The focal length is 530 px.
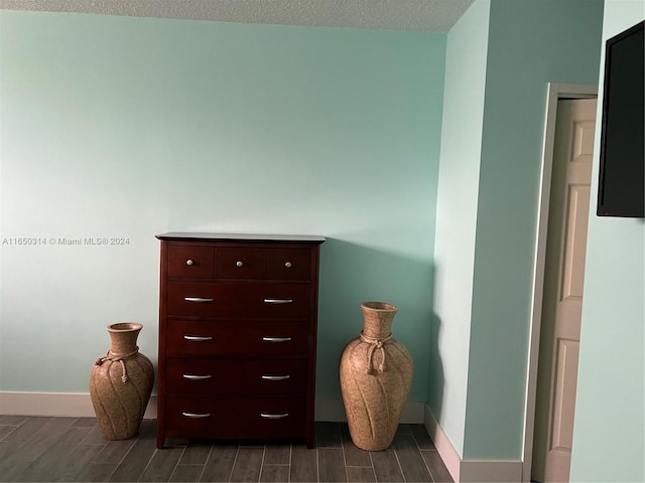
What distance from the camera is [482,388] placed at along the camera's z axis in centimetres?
266

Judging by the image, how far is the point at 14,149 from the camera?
10.6 ft

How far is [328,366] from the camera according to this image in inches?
134

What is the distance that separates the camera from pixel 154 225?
3297 mm

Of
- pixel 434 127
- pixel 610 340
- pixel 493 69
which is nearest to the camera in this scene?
pixel 610 340

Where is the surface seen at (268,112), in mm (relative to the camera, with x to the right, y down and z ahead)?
(-333, -800, 3277)

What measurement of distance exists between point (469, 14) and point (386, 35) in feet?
1.88

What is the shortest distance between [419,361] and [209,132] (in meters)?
1.96

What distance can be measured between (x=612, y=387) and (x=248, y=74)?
260 centimetres

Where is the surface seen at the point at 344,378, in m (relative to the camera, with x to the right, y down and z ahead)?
(0.12, 0.79, 3.04)

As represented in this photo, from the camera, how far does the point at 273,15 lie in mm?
3096

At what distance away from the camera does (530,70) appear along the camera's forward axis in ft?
8.39

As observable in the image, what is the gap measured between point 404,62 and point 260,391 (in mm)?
2154

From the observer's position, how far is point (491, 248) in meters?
2.60

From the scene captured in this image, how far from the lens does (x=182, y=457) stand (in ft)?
9.37

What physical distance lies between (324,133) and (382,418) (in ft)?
5.66

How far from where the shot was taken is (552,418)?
8.89 ft

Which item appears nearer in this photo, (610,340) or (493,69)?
(610,340)

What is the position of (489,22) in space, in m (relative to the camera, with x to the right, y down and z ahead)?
(0.80, -1.05, 2.53)

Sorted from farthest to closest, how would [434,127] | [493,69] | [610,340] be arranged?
[434,127]
[493,69]
[610,340]

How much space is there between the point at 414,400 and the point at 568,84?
6.80 ft

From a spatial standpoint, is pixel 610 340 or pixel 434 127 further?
pixel 434 127

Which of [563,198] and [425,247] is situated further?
[425,247]
